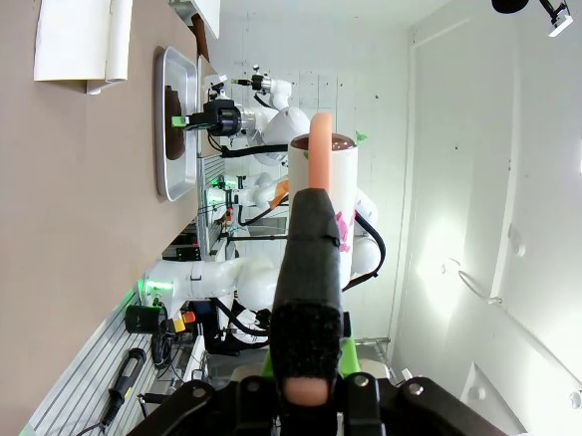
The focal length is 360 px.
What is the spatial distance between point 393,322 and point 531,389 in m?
2.522

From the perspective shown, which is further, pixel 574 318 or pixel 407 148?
pixel 407 148

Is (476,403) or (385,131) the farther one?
(385,131)

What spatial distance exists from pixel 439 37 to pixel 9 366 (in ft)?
12.064

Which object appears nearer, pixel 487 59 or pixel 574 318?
pixel 574 318

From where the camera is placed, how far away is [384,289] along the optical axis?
13.495 feet

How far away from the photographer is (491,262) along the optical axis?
7.570 ft

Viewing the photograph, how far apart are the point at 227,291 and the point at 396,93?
3376 mm

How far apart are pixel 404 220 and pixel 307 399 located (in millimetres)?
4055

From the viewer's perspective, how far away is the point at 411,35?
11.700 ft

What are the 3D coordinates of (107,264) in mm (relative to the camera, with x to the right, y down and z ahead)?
(-281, 70, 502)

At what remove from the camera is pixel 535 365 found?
1.695 m

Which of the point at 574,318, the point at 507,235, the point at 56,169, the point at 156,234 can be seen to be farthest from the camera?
the point at 507,235

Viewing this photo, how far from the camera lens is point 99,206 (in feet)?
1.572

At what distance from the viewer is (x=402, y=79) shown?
3.689 m

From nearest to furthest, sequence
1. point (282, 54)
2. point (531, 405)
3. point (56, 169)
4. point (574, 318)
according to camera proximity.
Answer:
point (56, 169) → point (574, 318) → point (531, 405) → point (282, 54)

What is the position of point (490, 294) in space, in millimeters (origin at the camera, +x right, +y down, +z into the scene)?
(1414, 532, 2255)

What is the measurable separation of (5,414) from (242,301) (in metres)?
0.780

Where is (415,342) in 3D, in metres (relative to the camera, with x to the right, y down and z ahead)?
(1.331, 1.329, 3.560)

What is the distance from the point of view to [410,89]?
370.5cm

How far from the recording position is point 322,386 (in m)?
0.089

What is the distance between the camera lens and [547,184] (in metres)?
1.730

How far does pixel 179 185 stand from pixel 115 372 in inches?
20.28
